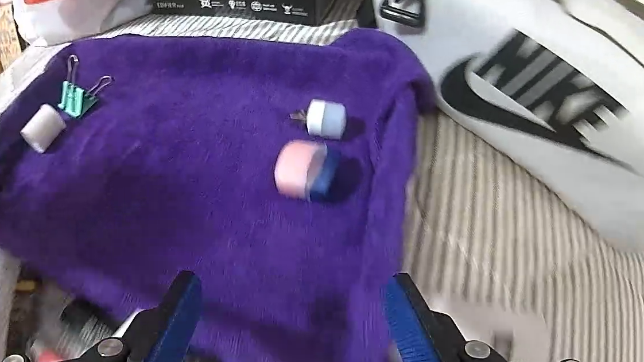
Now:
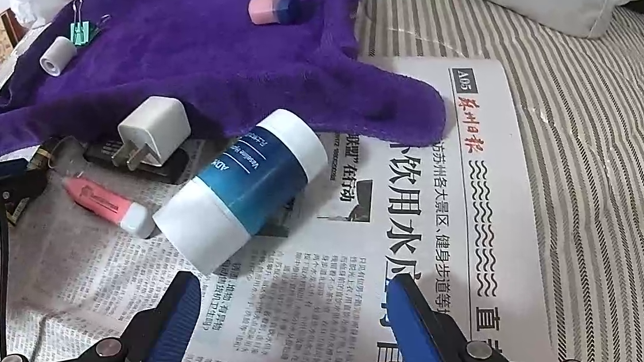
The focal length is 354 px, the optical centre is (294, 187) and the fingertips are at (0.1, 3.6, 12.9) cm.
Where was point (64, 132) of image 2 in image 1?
[41, 269]
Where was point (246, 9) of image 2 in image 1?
[272, 167]
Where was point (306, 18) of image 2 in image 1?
[343, 193]
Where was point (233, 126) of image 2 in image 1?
out of view
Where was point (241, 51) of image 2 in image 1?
[253, 225]
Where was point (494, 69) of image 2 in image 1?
[537, 339]
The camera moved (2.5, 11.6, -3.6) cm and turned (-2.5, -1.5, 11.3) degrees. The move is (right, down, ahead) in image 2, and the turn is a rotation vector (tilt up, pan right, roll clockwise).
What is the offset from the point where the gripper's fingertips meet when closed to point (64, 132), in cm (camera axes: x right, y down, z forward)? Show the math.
In image 1: (41, 269)
Lens distortion: too large to triangulate
Depth ≈ 21.7 cm
Right of the camera ≈ -16.9 cm
Down from the camera ≈ -4.0 cm
From the fingertips = (right, down, depth) − fingertips = (-16.9, -4.0, 21.7) − (0.1, 3.6, 12.9) = (-17.0, -7.6, 8.8) cm
Between the fingers? no
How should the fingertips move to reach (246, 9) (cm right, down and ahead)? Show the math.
In image 1: (272, 167)
Lens distortion: too large to triangulate
Depth ≈ 26.9 cm
Right of the camera ≈ -4.1 cm
Down from the camera ≈ -15.0 cm
From the fingertips = (right, down, depth) − fingertips = (-4.1, -15.0, 26.9) − (0.1, 3.6, 12.9) = (-4.2, -18.6, 14.0) cm
Between the fingers? no
